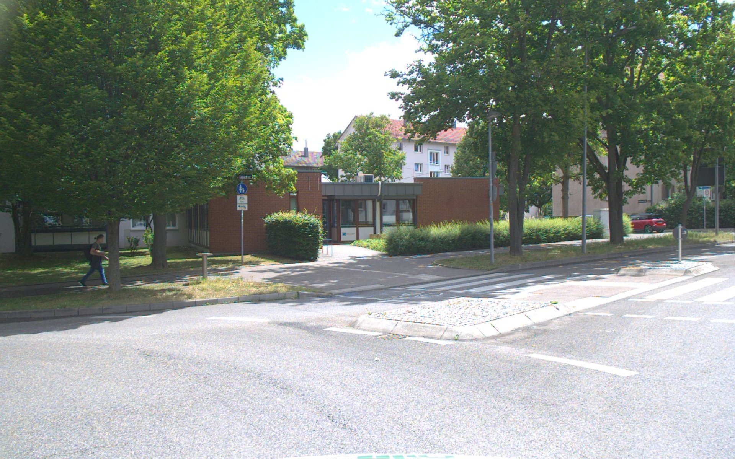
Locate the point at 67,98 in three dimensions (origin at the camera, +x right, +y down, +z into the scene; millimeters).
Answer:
(-6472, -2571, 13076)

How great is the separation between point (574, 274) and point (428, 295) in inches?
210

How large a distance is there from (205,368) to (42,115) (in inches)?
338

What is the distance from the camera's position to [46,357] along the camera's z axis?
28.8 ft

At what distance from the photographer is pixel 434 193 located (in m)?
36.7

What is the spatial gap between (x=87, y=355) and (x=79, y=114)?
20.0 ft

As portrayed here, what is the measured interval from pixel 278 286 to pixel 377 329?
782 centimetres

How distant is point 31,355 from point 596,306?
31.1ft

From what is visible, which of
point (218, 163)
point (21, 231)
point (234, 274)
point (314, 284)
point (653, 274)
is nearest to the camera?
point (218, 163)

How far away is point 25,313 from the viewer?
45.3 ft

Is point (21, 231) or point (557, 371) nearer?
point (557, 371)

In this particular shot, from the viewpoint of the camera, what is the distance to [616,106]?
82.4ft

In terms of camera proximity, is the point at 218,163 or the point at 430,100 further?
the point at 430,100

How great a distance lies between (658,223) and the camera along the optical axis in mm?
46302

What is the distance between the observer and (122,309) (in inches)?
554

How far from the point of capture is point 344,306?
1355 centimetres

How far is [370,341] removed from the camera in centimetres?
901

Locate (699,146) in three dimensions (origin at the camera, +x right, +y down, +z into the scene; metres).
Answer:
(16.08, -3.72, 30.47)

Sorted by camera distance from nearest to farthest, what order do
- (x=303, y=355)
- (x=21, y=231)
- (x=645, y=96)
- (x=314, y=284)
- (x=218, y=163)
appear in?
(x=303, y=355) < (x=218, y=163) < (x=314, y=284) < (x=645, y=96) < (x=21, y=231)

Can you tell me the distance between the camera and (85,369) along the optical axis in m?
7.63

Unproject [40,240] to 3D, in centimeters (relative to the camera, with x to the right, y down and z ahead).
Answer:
(-1974, 81, 3664)

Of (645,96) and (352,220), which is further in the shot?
(352,220)

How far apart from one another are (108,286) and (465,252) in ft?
50.4
